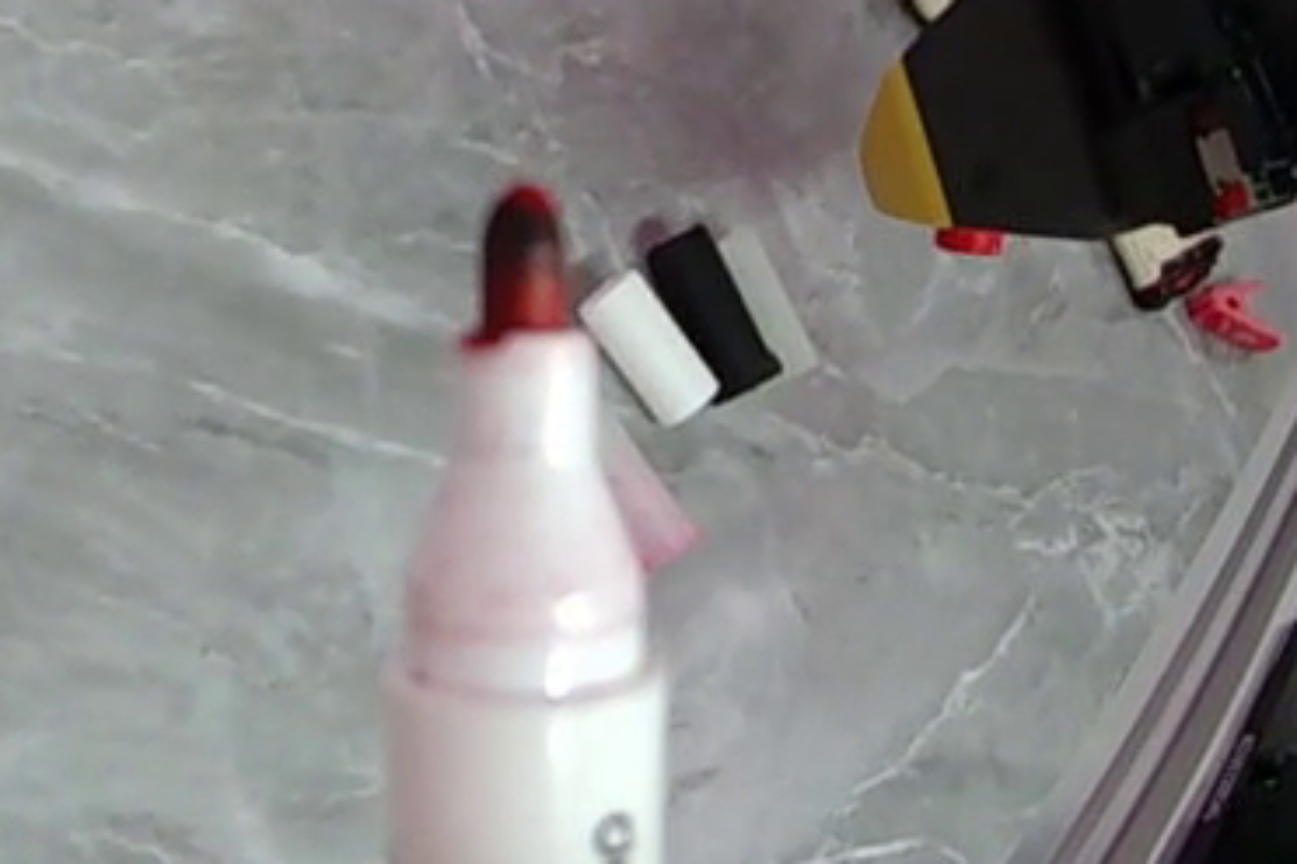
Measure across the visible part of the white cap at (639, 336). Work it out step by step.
Real size ≈ 3.3 cm
Edge pixels: (602, 285), (695, 412)
Size in pixels = √((695 − 602)² + (412 − 285)²) = 157 px
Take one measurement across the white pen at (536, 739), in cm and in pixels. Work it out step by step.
Real size ≈ 1.5 cm
Edge pixels: (389, 739), (662, 739)
Size in pixels = 662 − 389 = 273 px
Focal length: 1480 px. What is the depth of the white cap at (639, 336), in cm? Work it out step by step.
Distance from the camera = focal length × real size / size in pixels = 1480 × 3.3 / 157 = 31.1 cm
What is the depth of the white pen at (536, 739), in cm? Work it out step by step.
Distance from the camera = focal length × real size / size in pixels = 1480 × 1.5 / 273 = 8.1 cm
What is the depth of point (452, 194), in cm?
30.3
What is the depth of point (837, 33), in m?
0.412
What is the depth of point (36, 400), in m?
0.232
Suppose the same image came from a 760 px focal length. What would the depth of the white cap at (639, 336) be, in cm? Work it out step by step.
Distance from the camera = focal length × real size / size in pixels = 760 × 3.3 / 157 = 16.0 cm
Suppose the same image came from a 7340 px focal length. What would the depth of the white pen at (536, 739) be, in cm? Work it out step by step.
Distance from the camera = focal length × real size / size in pixels = 7340 × 1.5 / 273 = 40.3 cm
